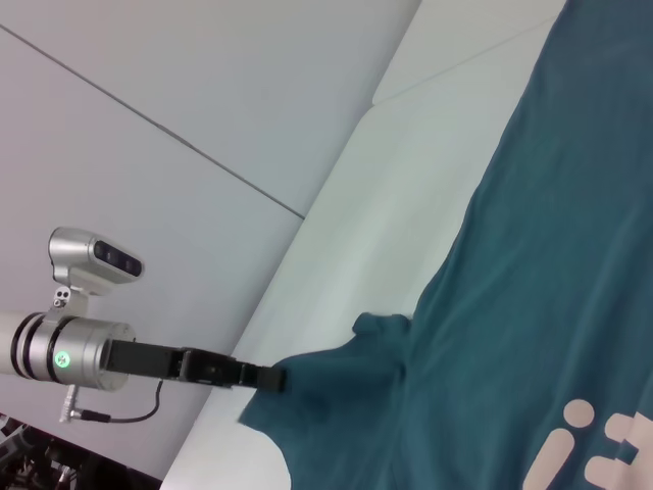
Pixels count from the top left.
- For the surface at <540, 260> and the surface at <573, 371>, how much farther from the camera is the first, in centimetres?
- by 6.9cm
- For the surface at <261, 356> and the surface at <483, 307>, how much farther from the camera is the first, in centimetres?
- by 32.3cm
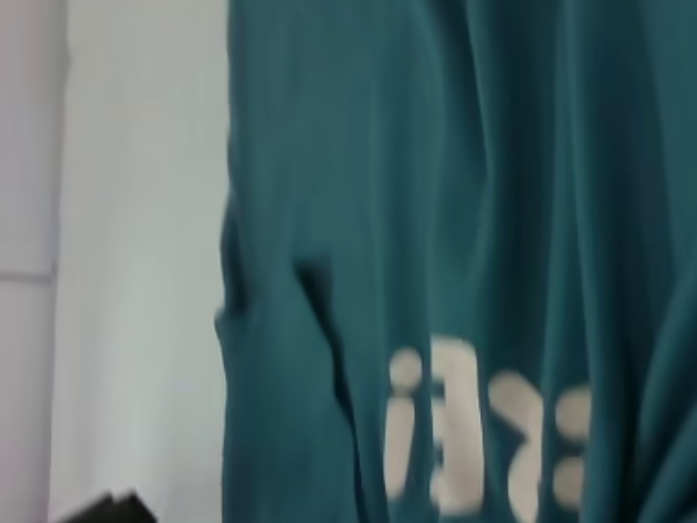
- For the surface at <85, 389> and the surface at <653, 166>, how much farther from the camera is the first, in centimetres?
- by 53.5cm
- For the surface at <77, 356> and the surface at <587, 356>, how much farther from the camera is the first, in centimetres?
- by 55.7cm
